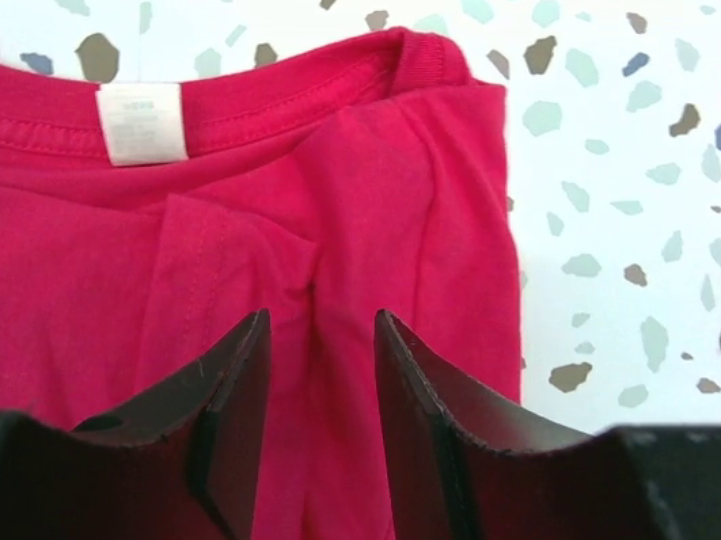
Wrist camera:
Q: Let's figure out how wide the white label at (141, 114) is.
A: approximately 26 millimetres
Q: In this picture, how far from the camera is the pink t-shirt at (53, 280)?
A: approximately 174 millimetres
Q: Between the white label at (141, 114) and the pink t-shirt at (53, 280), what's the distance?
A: approximately 62 millimetres
